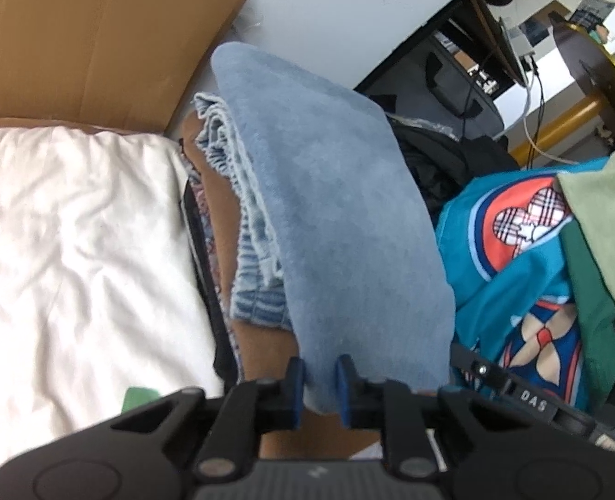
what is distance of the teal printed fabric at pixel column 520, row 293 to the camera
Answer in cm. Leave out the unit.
35

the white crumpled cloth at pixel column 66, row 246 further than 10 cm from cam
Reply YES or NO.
YES

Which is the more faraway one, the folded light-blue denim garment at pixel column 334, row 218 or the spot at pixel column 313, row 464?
folded light-blue denim garment at pixel column 334, row 218

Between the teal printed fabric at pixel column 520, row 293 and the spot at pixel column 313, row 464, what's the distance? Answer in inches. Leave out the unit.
15

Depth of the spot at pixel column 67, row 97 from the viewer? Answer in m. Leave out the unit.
0.28

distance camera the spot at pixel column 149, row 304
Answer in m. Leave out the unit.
0.28

